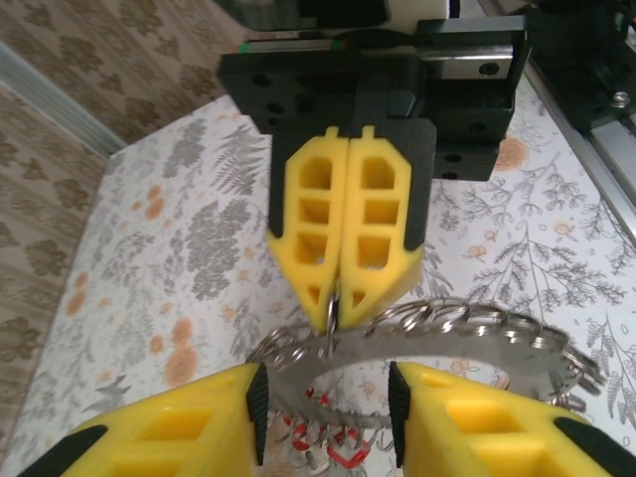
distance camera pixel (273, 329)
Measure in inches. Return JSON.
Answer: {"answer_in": 15.4}
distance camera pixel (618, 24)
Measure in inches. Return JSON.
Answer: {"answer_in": 13.7}
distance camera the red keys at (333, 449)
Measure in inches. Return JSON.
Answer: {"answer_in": 11.8}
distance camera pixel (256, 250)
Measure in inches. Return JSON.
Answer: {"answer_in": 18.0}
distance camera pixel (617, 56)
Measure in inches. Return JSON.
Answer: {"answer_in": 14.0}
